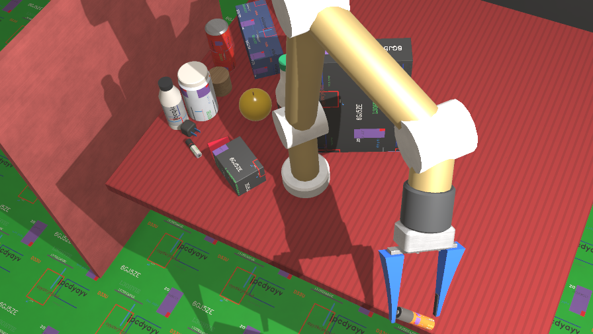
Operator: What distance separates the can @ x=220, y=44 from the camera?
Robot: 5.0 ft.
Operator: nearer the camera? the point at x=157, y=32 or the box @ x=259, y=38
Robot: The box @ x=259, y=38.
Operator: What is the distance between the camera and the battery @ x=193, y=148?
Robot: 4.9 ft.
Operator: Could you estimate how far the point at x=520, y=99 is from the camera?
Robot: 4.9 ft.
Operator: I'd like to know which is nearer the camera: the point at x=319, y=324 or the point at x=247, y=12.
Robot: The point at x=247, y=12.
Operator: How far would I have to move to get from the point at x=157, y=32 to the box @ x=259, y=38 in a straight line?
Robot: 1.7 ft.
